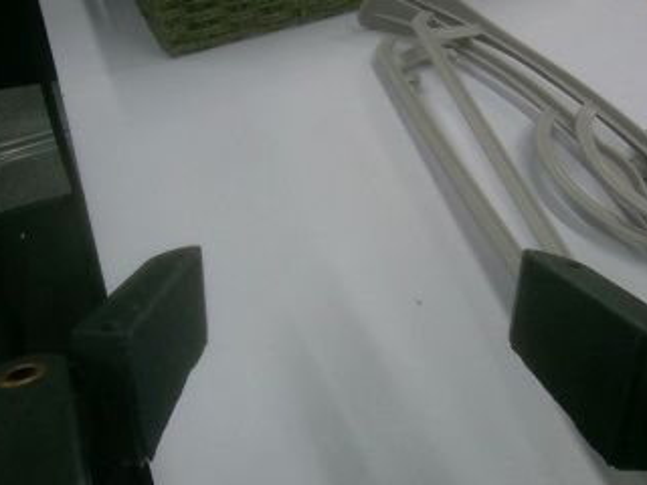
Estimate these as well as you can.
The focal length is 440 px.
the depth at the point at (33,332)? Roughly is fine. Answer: approximately 11 inches
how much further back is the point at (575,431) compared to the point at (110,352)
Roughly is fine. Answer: approximately 4 inches
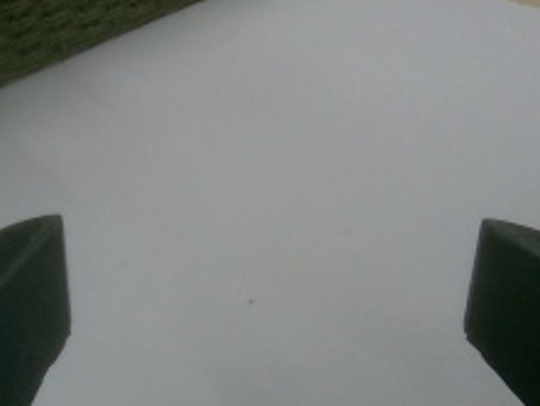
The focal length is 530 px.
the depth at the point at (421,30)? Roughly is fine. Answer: approximately 16 inches
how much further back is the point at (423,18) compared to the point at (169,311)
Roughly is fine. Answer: approximately 8 inches
